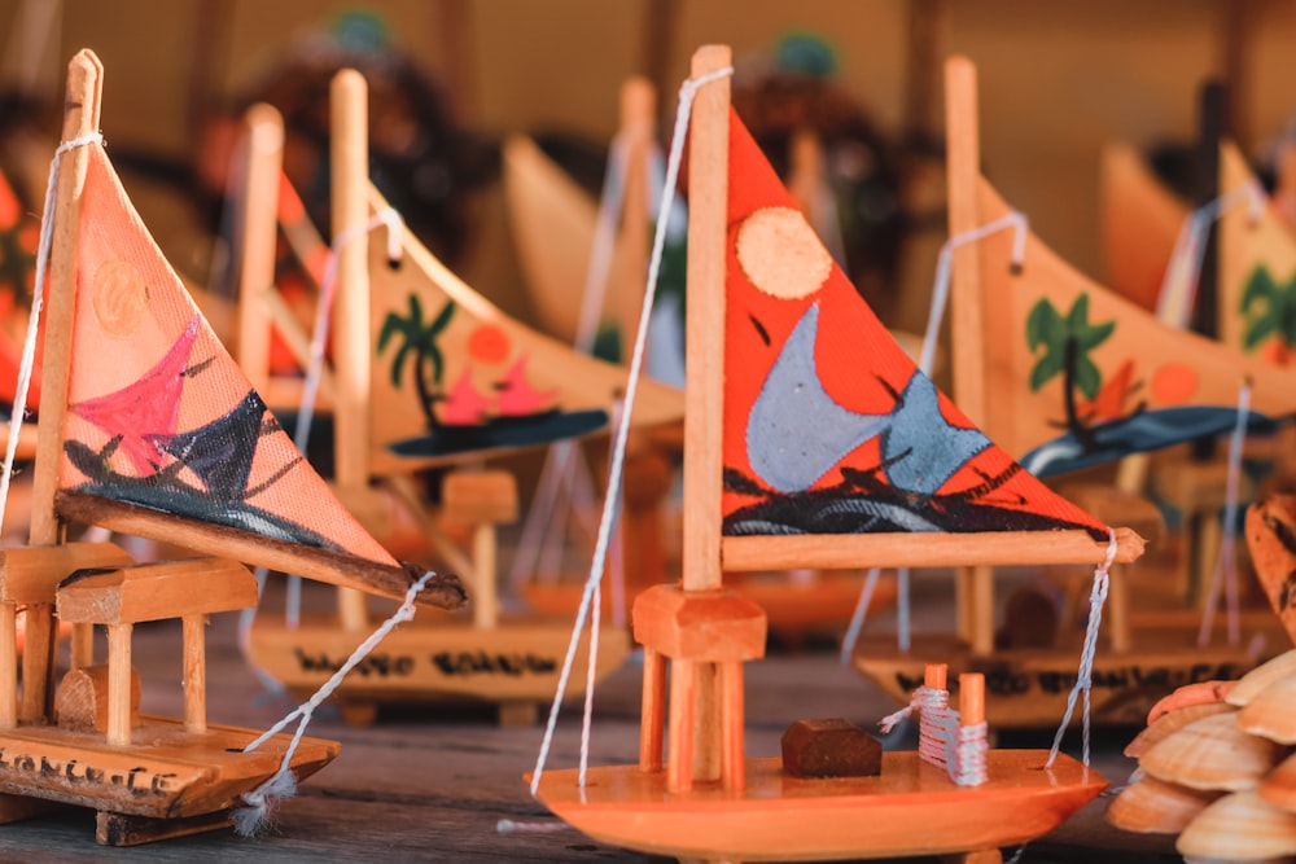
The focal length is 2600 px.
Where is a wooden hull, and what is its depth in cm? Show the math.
Location: (1054, 676)
Edge pixels: (863, 672), (1279, 649)
Span in pixels = √((1279 − 863)² + (672 − 649)²) = 417 px
True span ≈ 10.0 cm
Distance = focal length × true span ÷ span in pixels = 2600 × 10.0 ÷ 417 = 62.4 cm
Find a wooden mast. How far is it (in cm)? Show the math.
Location: (701, 600)
Edge pixels: (686, 792), (712, 45)
Span in pixels = √((712 − 686)² + (792 − 45)²) = 747 px
True span ≈ 14.3 cm
Distance = focal length × true span ÷ span in pixels = 2600 × 14.3 ÷ 747 = 49.8 cm
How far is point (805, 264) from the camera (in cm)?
51.1
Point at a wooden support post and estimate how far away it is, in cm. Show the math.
Location: (58, 367)
Edge pixels: (27, 719), (84, 51)
Span in pixels = √((84 − 27)² + (719 − 51)²) = 670 px
True span ≈ 14.1 cm
Distance = focal length × true span ÷ span in pixels = 2600 × 14.1 ÷ 670 = 54.7 cm
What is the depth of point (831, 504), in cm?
50.3
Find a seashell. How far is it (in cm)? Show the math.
Location: (1212, 755)
Edge pixels: (1139, 758), (1286, 753)
Span in pixels = √((1286 − 1139)² + (758 − 753)²) = 147 px
True span ≈ 2.7 cm
Distance = focal length × true span ÷ span in pixels = 2600 × 2.7 ÷ 147 = 47.8 cm
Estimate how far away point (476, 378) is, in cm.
66.4
